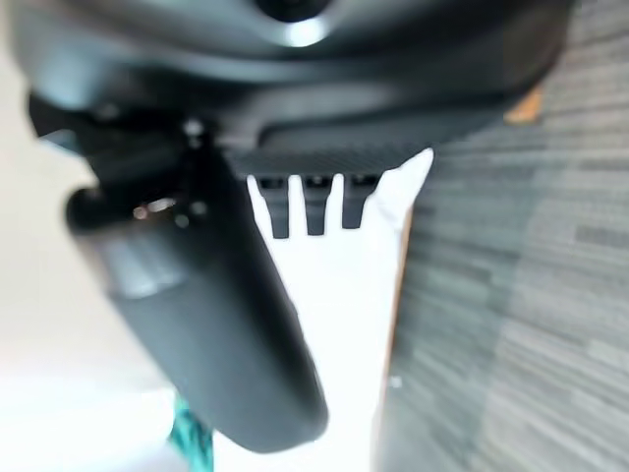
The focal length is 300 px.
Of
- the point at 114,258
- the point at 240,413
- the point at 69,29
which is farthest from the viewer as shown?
the point at 240,413

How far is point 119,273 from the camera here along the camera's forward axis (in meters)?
0.064

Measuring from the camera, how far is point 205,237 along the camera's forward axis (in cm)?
6.6

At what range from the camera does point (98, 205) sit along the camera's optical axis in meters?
0.062

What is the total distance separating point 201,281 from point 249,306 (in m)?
0.014

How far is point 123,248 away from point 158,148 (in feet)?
0.071

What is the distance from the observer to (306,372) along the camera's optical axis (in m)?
0.095

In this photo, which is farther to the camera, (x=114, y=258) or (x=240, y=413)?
(x=240, y=413)

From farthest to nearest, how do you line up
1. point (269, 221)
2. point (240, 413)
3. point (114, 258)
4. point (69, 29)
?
point (269, 221) > point (240, 413) > point (114, 258) > point (69, 29)

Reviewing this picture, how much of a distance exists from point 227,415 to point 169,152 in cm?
7.6

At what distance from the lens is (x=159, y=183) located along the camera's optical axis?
62mm

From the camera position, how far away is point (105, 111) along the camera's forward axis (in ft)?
0.184

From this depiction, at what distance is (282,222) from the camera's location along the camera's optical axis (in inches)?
6.33

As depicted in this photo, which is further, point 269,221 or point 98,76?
point 269,221

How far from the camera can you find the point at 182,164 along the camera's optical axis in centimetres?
6.2

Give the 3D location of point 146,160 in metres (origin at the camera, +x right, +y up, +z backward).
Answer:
(-0.034, 0.017, -0.060)

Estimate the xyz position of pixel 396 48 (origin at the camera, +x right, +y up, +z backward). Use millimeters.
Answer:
(13, 30, -46)

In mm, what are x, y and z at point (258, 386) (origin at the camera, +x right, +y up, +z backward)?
(-16, -41, -85)

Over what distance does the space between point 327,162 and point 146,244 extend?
0.149 feet

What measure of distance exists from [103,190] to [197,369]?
0.049 metres

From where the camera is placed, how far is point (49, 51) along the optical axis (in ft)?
0.150
